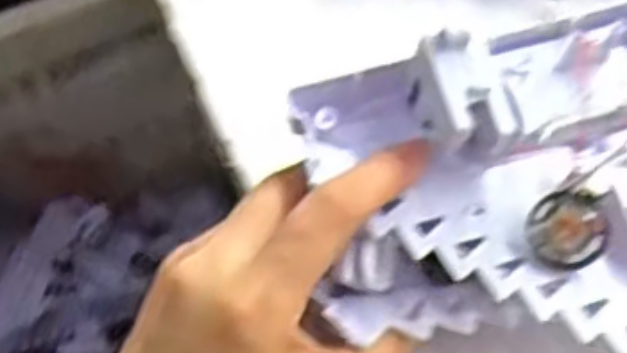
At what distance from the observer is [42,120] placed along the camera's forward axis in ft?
3.286

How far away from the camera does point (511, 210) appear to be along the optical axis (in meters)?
0.341

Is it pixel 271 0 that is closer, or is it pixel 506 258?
pixel 506 258

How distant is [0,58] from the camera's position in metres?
0.939

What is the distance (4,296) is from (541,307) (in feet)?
2.565

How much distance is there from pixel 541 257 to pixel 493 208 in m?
0.023

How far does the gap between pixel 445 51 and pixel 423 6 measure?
16.0 cm

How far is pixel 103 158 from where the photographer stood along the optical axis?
1.076 meters

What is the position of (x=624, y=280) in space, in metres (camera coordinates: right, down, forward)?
(0.102, 0.034, 0.334)

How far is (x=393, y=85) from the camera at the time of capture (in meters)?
0.353

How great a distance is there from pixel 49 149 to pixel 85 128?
0.040 m

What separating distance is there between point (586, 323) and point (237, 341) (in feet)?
0.365

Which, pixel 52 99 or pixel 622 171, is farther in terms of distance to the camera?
pixel 52 99

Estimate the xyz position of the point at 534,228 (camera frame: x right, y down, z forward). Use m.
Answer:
(0.072, 0.017, 0.331)

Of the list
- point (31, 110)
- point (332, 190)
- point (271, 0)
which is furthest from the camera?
point (31, 110)

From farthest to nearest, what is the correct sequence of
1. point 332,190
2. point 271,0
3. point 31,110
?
1. point 31,110
2. point 271,0
3. point 332,190

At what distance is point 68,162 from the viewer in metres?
1.059

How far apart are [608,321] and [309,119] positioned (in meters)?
0.118

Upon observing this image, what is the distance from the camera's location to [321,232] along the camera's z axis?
0.320 m

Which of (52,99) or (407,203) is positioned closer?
(407,203)

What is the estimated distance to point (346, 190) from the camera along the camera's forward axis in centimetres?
32.4

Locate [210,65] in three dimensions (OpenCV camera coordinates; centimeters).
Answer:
(-4.5, -4.9, 45.7)

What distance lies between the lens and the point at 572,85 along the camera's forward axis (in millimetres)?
358
